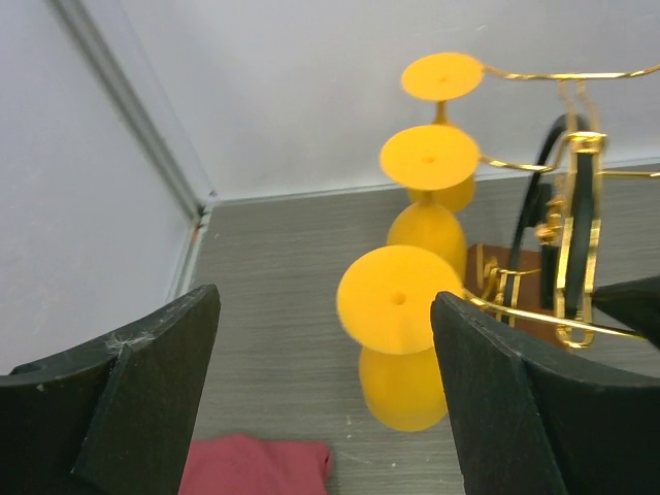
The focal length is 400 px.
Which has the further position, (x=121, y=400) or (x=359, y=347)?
(x=359, y=347)

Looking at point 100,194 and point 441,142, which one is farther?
point 100,194

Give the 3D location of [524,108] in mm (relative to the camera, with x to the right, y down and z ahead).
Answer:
(282, -203, 582)

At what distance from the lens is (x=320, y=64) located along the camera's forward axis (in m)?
0.540

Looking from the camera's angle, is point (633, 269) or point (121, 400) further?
point (633, 269)

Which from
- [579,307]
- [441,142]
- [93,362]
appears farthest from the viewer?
[441,142]

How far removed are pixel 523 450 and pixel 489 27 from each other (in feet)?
1.793

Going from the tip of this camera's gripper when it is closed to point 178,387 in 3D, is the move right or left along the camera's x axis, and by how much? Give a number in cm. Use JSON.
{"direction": "left", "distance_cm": 3.9}

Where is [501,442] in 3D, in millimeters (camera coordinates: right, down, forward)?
(38, 43, 89)

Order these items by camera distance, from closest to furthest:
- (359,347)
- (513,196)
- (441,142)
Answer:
(441,142) → (359,347) → (513,196)

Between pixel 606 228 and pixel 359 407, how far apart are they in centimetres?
42.4

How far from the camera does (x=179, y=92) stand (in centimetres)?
57.8

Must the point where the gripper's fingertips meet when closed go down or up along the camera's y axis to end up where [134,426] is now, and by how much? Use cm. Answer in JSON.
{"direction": "down", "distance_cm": 2.1}

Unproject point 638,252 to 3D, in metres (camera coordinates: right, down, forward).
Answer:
(0.410, 0.004, 0.530)

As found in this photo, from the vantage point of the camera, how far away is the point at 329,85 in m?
0.563

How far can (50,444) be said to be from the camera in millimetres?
61

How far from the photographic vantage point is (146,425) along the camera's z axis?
0.091 metres

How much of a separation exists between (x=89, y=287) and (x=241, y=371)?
8.55 inches

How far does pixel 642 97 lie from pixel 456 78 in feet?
1.192

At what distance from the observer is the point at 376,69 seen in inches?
21.43

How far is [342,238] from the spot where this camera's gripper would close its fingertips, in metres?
0.481

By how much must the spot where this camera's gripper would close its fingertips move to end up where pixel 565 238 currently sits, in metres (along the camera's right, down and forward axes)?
(0.145, -0.023, 0.094)

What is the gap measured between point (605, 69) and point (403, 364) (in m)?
0.518

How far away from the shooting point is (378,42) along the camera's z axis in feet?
1.694

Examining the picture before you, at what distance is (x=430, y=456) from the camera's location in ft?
1.398

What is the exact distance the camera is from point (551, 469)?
2.81 inches

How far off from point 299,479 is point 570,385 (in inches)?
15.81
